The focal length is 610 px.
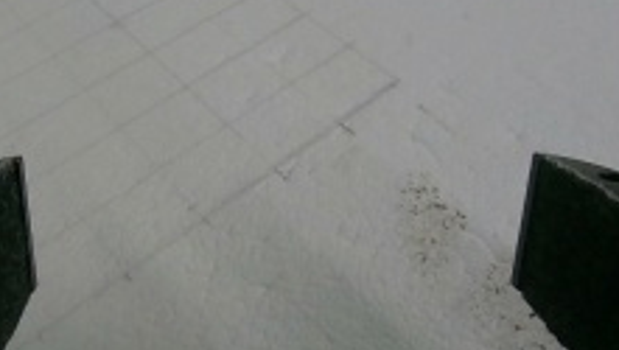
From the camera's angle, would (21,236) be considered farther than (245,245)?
No

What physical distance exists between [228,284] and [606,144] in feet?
0.35

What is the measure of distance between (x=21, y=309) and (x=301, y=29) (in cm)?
13.1

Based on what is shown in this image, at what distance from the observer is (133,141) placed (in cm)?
16.5

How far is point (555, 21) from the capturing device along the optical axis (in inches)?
7.98

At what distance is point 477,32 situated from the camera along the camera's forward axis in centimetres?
19.8

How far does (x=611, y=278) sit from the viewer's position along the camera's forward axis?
0.09 m

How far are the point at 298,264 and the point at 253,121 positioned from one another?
4.6 cm

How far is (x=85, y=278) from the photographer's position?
0.14 meters

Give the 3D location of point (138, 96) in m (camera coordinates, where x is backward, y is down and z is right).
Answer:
(-0.175, -0.023, -0.051)

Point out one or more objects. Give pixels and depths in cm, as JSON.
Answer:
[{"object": "bare white grid mat", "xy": [205, 40], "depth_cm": 19.1}]

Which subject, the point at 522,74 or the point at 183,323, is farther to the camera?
the point at 522,74

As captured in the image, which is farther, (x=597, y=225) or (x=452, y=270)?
(x=452, y=270)

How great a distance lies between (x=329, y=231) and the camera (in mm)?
153

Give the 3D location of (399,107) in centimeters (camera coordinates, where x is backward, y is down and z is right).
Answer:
(-17.8, -1.9, 2.4)

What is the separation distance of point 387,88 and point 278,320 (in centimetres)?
7.8

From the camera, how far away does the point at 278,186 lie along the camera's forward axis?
15.9 centimetres

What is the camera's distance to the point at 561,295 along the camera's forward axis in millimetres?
95
